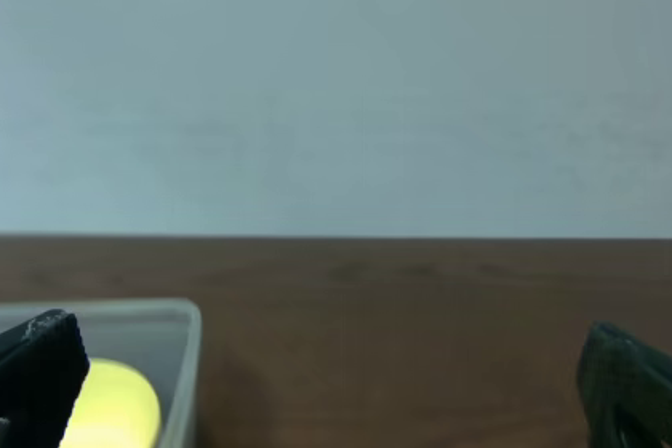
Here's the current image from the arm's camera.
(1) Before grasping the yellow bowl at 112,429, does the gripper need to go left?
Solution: yes
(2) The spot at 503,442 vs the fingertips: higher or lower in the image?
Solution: lower
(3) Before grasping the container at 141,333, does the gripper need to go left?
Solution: yes
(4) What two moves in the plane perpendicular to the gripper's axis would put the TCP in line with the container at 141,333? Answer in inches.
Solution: left: 4.6 inches / down: 6.2 inches
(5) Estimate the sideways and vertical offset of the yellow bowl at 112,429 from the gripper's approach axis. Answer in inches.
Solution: left: 5.3 inches / down: 8.4 inches
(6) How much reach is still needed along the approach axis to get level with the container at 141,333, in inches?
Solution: 7.1 inches
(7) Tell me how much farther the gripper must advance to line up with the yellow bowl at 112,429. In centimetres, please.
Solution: 15.5 centimetres
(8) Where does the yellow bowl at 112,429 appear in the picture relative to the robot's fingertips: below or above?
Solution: below
